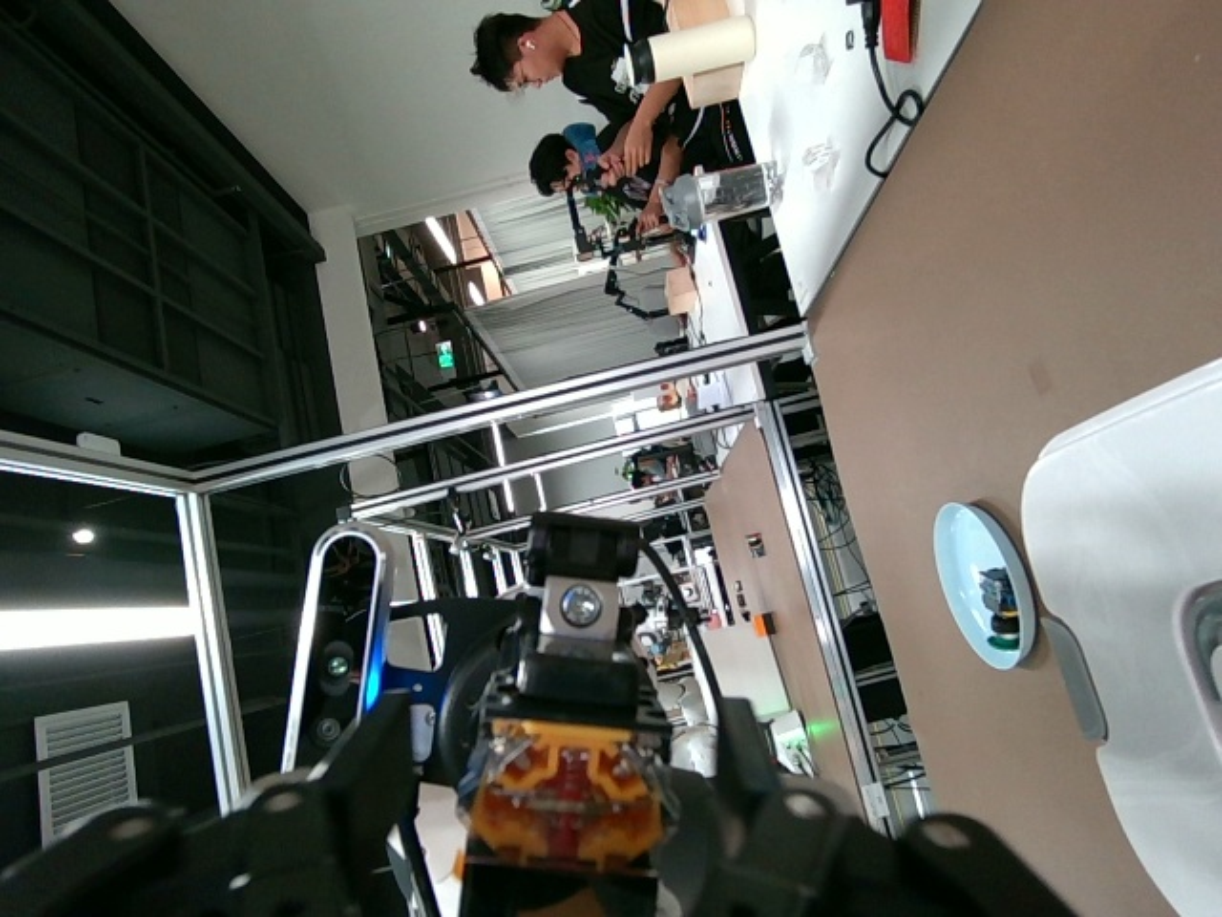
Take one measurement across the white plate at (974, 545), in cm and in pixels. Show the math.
True span ≈ 17.6 cm
Edges: (958, 502), (1012, 665)
Apparent span = √((1012 - 958)² + (665 - 502)²) = 172 px
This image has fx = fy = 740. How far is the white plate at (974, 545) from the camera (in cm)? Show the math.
Depth = focal length · true span / apparent span = 740 · 17.6 / 172 = 75.7 cm
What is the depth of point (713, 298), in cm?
241.9
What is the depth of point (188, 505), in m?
1.353
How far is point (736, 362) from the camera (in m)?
1.342
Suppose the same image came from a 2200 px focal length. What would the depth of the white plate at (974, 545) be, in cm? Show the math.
Depth = focal length · true span / apparent span = 2200 · 17.6 / 172 = 225.1 cm
